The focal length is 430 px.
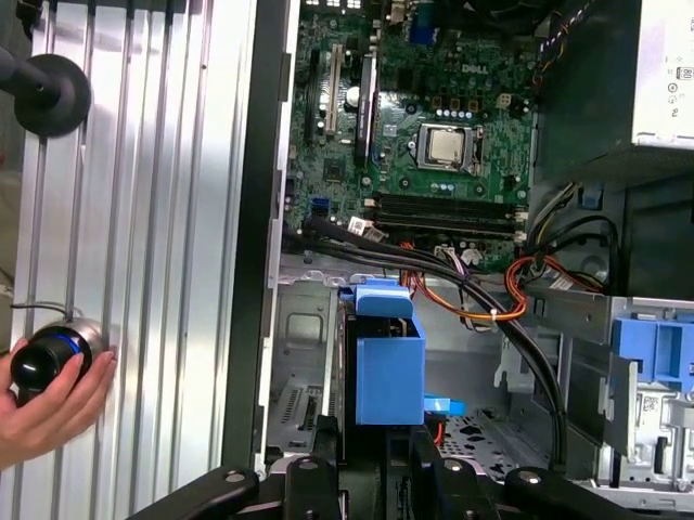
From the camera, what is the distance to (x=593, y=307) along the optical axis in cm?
30.7

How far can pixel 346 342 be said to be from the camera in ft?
0.432

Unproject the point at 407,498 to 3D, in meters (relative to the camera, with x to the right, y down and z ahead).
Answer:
(0.017, 0.066, 0.121)

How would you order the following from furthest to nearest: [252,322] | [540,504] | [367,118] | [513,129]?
1. [513,129]
2. [367,118]
3. [252,322]
4. [540,504]

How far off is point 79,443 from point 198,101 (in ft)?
1.236

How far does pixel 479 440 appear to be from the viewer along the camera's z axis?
37.6 cm

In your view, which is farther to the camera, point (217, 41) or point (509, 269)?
point (217, 41)

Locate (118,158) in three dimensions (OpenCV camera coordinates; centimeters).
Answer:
(-23.6, -11.0, 43.8)

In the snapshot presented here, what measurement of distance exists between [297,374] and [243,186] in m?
0.234

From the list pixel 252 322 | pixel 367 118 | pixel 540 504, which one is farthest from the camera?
pixel 367 118

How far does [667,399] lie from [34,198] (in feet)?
1.897

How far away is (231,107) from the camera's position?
44.2 cm

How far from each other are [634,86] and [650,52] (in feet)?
0.080

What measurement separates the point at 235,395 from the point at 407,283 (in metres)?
0.173

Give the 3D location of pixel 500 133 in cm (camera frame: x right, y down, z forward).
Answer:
(15.4, -13.2, 42.9)

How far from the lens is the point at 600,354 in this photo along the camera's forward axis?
294mm

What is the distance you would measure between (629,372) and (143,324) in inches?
16.68

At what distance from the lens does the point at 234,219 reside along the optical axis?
1.451 feet

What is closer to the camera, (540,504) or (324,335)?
(540,504)

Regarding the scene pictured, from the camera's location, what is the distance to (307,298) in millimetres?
438

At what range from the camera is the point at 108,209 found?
17.24 inches

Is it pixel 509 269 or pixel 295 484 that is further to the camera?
pixel 509 269

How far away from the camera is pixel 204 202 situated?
441mm
